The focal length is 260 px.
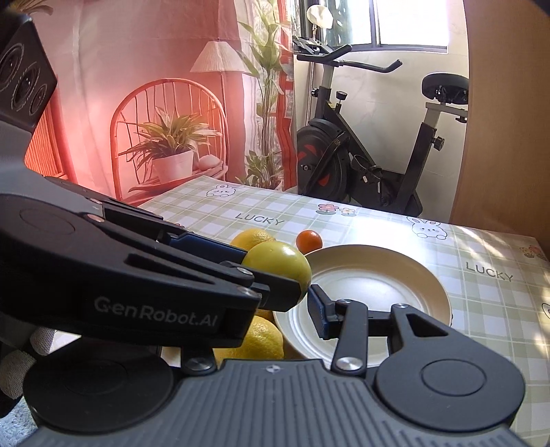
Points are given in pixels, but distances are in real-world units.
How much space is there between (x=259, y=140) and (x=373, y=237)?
2.564ft

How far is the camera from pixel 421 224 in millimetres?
411

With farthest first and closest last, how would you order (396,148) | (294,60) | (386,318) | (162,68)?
(396,148) > (294,60) > (162,68) > (386,318)

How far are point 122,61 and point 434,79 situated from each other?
2.981ft

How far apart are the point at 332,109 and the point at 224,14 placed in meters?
0.651

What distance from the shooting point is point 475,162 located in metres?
0.423

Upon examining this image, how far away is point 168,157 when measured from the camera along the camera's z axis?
0.714 metres

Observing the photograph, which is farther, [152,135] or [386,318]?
[152,135]

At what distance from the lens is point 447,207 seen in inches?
40.91

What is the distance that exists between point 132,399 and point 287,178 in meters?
1.254

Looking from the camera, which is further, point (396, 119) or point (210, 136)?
point (396, 119)

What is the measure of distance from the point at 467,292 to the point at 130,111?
0.837 metres

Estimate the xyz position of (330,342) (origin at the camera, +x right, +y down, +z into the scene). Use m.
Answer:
(0.054, 0.109, 0.223)

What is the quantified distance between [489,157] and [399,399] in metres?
0.590

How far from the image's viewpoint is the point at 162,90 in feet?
2.066

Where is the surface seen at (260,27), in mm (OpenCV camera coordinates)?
(-50, -791, 789)

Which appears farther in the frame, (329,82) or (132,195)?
(329,82)

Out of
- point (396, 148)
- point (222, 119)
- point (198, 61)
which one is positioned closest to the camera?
point (198, 61)

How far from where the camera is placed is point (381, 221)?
1.397ft

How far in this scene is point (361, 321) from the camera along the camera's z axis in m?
0.083

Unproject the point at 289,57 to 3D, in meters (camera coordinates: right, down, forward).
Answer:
(0.074, -0.774, 0.983)

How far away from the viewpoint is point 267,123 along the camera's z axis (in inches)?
41.09

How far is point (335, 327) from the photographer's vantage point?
9.9 centimetres
